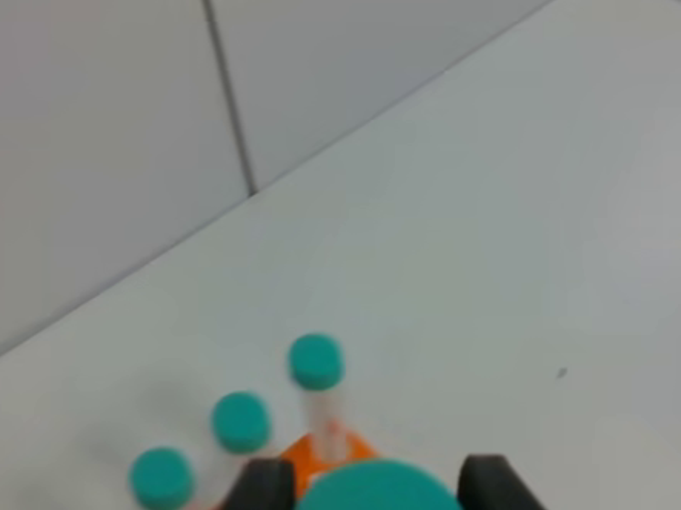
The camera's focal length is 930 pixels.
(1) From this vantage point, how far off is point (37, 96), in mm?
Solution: approx. 465 mm
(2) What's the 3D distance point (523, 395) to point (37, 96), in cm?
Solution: approx. 28.0 cm
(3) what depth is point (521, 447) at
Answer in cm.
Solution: approx. 43.8 cm
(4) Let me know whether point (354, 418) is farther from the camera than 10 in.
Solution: yes
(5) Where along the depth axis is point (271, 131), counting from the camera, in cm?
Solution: approx. 58.4 cm
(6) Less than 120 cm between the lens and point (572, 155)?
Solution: yes
